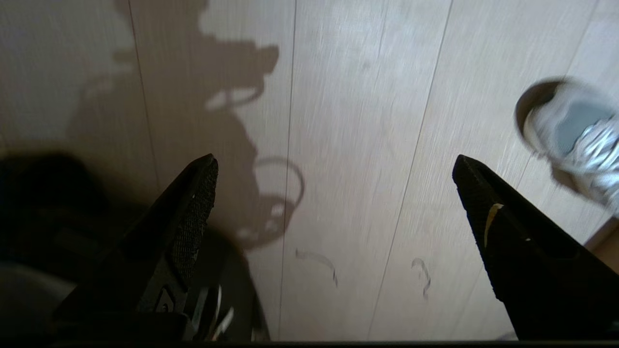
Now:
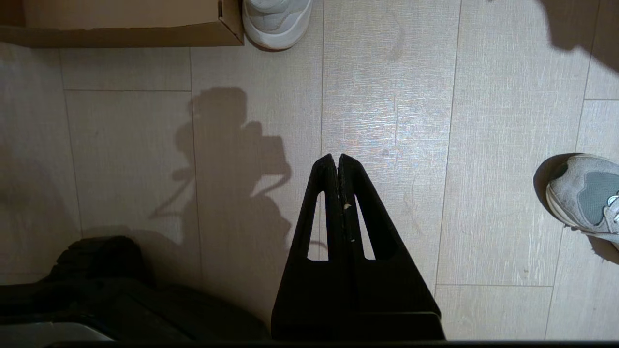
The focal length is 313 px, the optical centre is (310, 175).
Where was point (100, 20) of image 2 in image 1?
out of view
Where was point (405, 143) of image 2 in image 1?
[389, 55]
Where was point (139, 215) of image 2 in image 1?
[76, 127]
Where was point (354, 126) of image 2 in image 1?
[334, 29]
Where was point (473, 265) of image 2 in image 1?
[440, 188]
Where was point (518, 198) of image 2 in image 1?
[497, 124]
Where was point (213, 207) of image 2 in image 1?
[167, 120]
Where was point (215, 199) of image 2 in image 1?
[169, 111]
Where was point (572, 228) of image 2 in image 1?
[539, 155]
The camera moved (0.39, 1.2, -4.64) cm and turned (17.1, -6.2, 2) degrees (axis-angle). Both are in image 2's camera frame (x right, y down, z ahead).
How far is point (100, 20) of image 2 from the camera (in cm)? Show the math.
Match in image 1: out of view, so can't triangulate
Estimated depth ≈ 43.1 cm
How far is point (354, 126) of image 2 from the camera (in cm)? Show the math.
Match in image 1: (334, 29)
Lens distortion: small
With the camera's turn undone = (334, 29) rotated by (-17.1, 6.2, -2) degrees = (362, 129)
Disparity in x = 362 − 354 = 8 px, too small to triangulate
Estimated depth ≈ 47.6 cm
